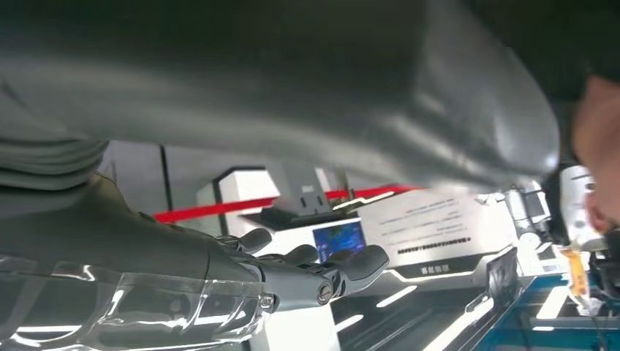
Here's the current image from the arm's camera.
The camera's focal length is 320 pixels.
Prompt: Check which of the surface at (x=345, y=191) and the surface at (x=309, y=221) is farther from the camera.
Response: The surface at (x=345, y=191)

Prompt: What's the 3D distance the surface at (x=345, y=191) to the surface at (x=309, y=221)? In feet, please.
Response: 2.2ft

